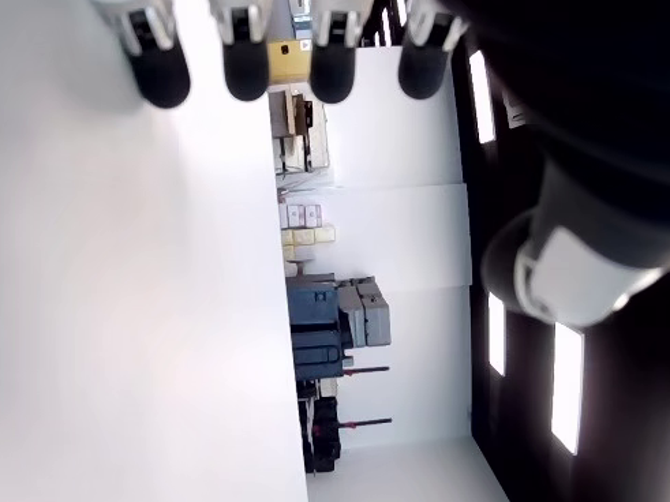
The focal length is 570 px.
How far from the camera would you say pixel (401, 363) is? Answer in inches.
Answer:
approximately 188.7 in
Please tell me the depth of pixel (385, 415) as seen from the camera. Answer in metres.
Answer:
approximately 4.943 m
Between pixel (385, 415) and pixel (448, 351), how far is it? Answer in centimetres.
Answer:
approximately 83.3 cm
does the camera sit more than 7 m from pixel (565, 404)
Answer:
no
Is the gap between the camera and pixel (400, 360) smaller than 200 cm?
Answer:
no
